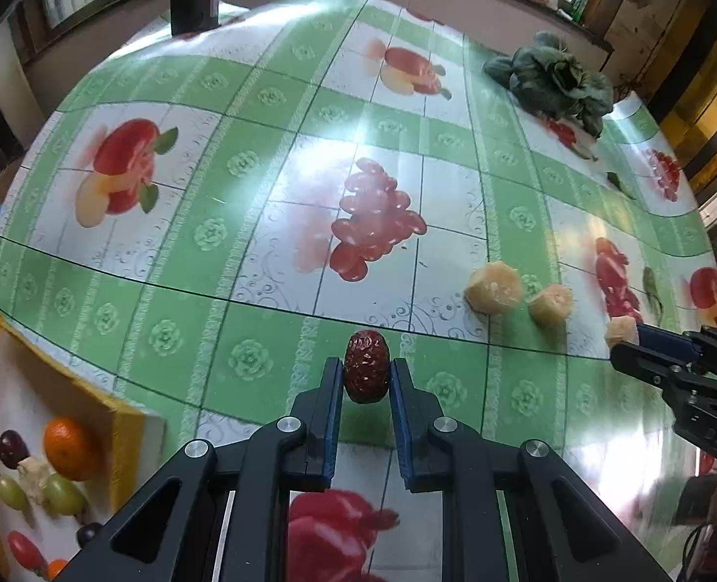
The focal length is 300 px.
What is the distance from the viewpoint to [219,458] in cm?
6.9

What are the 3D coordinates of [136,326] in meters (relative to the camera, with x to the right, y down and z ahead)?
(-0.129, 0.020, 0.141)

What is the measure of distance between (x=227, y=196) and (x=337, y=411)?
0.153 meters

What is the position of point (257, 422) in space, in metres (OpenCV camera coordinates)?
(-0.048, 0.063, 0.130)

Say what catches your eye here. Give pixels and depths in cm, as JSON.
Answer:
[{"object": "fruit-print bench", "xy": [270, 280], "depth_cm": 15.9}, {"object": "tray", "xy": [122, 418], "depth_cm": 8.6}, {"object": "red date", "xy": [367, 366], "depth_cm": 11.5}]

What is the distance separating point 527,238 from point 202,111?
258 millimetres

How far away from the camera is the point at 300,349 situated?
0.146 meters

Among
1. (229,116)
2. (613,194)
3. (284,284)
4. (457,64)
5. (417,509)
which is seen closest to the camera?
(417,509)

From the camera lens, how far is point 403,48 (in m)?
0.258

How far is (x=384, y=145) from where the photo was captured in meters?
0.208

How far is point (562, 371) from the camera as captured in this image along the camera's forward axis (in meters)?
0.153

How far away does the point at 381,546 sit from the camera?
109mm

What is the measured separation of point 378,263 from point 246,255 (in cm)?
7.5

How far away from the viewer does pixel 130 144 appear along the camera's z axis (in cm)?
16.0

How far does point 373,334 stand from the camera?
0.125 m

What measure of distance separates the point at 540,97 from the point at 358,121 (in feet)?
0.752

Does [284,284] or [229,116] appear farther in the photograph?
[229,116]

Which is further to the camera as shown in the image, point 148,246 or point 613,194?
point 613,194
